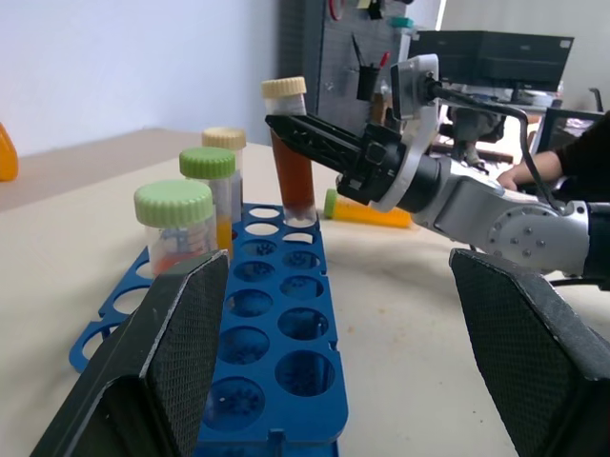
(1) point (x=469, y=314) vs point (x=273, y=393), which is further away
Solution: It's point (x=273, y=393).
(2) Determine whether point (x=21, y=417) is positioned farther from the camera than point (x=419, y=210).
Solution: No
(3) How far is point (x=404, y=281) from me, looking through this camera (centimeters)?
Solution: Estimated at 32.9 centimetres.
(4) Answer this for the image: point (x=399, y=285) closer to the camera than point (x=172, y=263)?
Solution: No
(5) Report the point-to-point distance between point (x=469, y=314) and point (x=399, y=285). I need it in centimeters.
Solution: 23.8 centimetres
